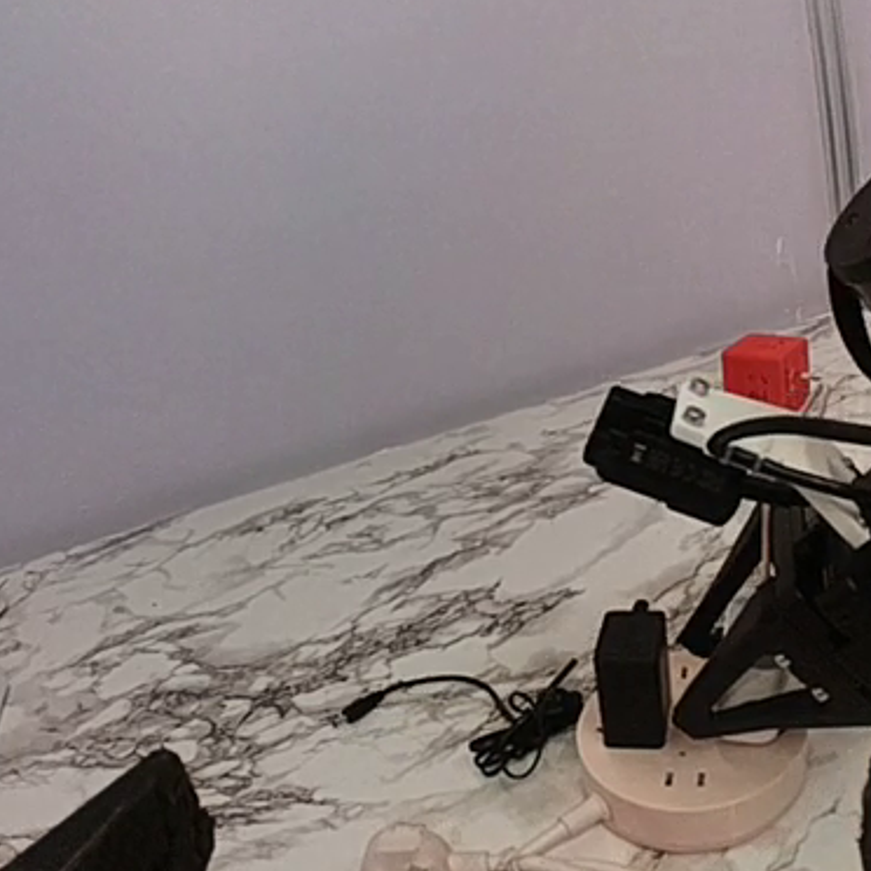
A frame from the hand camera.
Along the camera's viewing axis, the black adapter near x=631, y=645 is 30 cm out.
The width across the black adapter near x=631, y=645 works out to 3 cm.
